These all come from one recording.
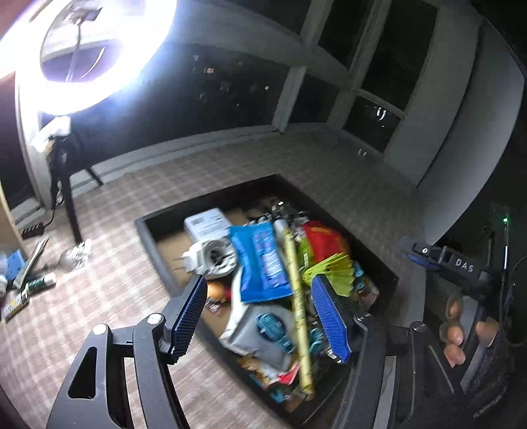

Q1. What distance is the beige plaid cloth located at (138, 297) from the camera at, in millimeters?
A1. 229 mm

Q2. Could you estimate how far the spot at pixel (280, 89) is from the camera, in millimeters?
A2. 700 mm

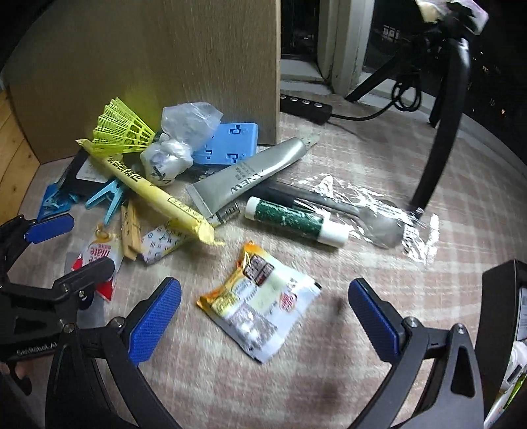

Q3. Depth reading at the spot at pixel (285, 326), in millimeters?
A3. 109 mm

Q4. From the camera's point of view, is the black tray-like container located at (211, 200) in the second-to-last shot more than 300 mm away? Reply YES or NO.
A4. YES

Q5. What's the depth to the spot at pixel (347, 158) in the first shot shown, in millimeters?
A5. 855 mm

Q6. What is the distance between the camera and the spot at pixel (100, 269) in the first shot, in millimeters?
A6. 232 mm

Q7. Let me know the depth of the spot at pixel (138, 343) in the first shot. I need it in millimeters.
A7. 53 mm

